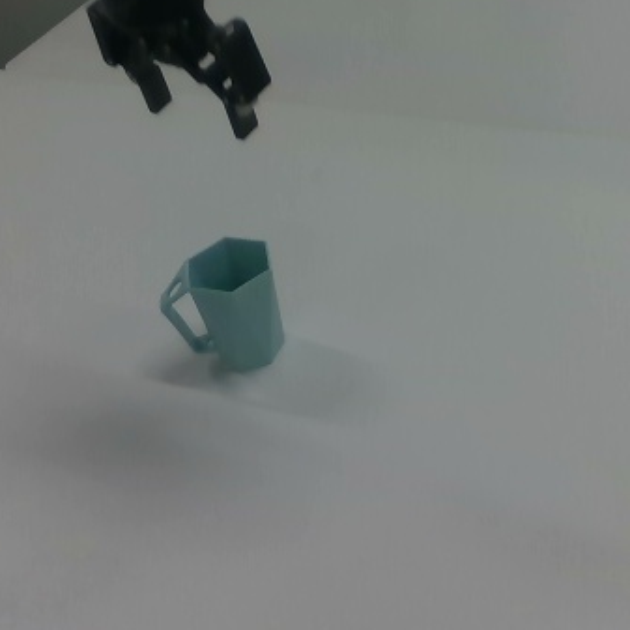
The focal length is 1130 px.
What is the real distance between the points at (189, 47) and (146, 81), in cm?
9.1
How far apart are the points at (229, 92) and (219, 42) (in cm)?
5.1
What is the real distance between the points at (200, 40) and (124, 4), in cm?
6.0
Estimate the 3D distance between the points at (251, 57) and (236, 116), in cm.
5.7
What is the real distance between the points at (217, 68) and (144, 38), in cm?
5.8
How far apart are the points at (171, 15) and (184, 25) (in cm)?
1.5
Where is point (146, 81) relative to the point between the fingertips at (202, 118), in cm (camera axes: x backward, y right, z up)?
-0.1, -4.4, 2.9
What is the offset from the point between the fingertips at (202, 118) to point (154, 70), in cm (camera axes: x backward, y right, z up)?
-0.4, -3.9, 3.9
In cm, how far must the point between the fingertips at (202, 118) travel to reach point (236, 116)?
5.5
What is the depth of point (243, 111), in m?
0.840
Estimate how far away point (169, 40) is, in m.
0.814
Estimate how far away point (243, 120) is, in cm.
84.5
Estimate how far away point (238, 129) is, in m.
0.851
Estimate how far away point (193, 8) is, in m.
0.796
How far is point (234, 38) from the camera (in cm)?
79.3
